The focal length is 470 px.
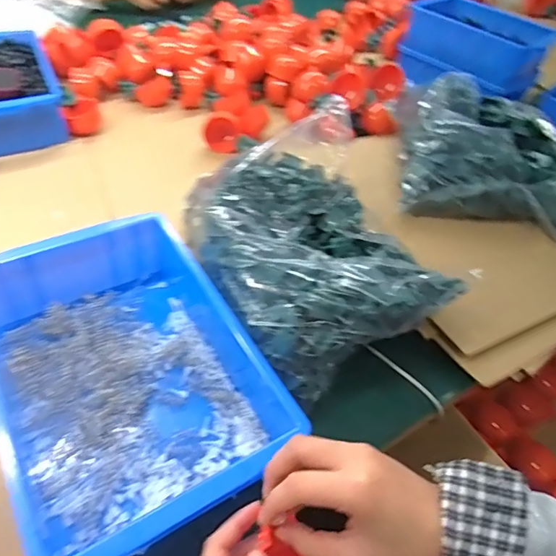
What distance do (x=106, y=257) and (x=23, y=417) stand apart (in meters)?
0.177

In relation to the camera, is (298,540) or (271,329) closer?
(298,540)

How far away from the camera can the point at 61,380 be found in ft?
1.415

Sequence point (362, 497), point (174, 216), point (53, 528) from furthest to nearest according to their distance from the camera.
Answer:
1. point (174, 216)
2. point (53, 528)
3. point (362, 497)

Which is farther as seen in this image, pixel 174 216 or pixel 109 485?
pixel 174 216

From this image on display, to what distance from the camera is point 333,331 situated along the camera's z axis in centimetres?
44.8

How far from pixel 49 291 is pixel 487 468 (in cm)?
42.4

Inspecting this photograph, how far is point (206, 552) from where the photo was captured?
1.003 feet

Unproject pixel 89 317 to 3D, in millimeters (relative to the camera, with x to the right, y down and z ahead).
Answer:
(-197, 41, 486)

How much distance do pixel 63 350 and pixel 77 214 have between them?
24.3 centimetres

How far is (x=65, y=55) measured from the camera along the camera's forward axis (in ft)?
2.873

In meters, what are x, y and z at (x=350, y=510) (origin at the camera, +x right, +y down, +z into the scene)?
(0.042, 0.137, 0.279)

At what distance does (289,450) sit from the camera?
0.311m

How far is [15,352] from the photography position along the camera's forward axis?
0.444 m

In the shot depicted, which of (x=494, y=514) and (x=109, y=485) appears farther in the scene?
(x=109, y=485)

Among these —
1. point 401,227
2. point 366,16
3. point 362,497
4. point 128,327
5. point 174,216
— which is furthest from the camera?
point 366,16

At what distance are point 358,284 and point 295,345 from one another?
0.083 meters

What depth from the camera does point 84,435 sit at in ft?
1.340

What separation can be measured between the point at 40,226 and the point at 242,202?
0.945ft

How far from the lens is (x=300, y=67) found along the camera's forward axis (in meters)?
0.853

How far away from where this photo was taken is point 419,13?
0.943 metres

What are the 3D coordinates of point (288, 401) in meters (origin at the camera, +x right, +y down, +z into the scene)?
(0.008, 0.100, 0.380)

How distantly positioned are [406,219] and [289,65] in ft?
1.273
